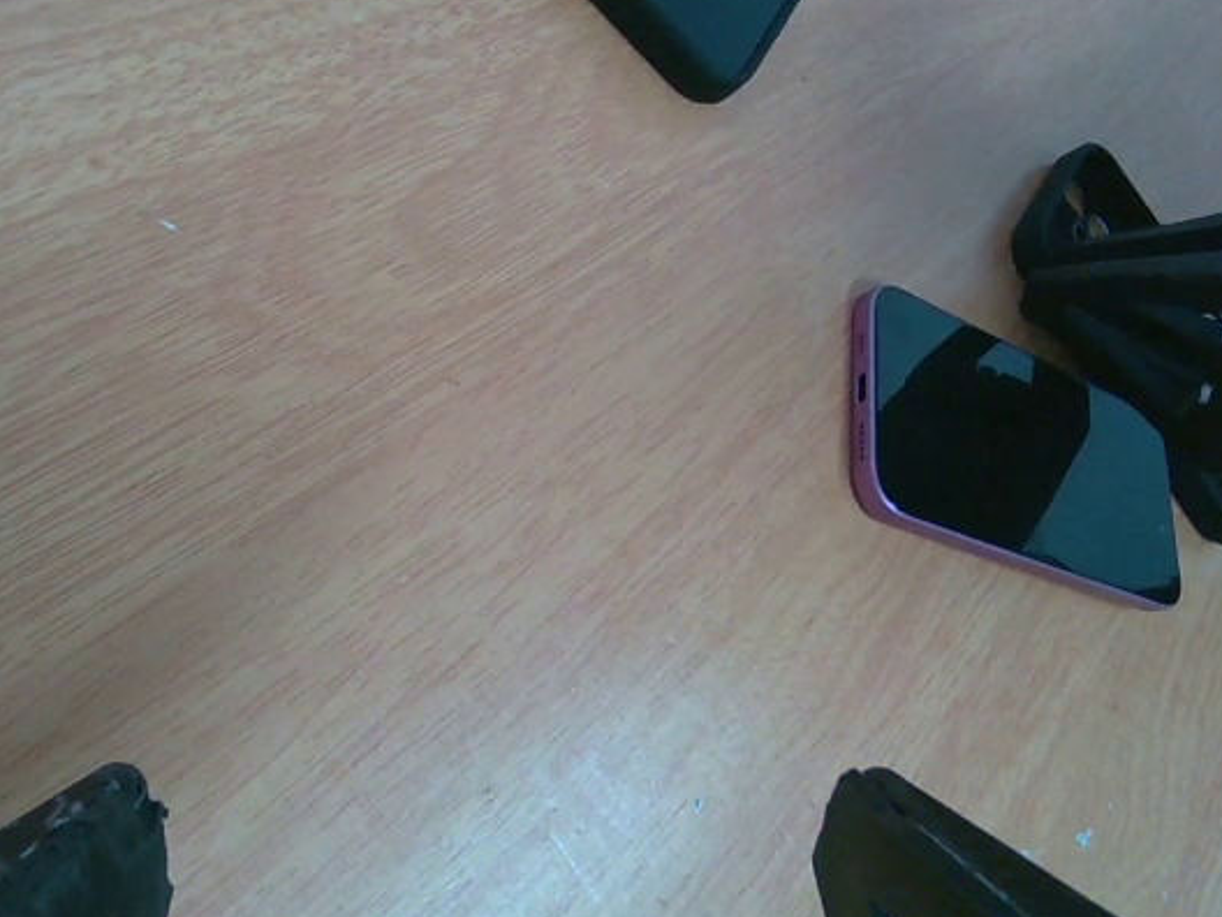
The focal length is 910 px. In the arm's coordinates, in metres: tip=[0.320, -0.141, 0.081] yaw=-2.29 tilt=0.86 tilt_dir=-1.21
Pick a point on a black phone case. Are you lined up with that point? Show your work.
Black phone case: pixel (700, 10)
Spot straight below the gripper: (287, 789)
Error right in the image ≈ 0.093 m
Error up in the image ≈ 0.201 m
Image right, in the arm's axes = (cos(yaw), sin(yaw)) = (cos(-2.29), sin(-2.29)) = (-0.659, -0.752)
Image up, in the arm's axes = (-sin(yaw), cos(yaw)) = (0.752, -0.659)
Move = error right × image right + error up × image up = 0.093 × (-0.659, -0.752) + 0.201 × (0.752, -0.659) = (0.090, -0.202) m
Goal = tip + move = (0.320, -0.141) + (0.090, -0.202) = (0.410, -0.343) m
Distance to move = √(0.090² + (-0.202)²) = 0.221 m
Lined up (within 0.02 m)? 0.221 ≥ 0.02, so no
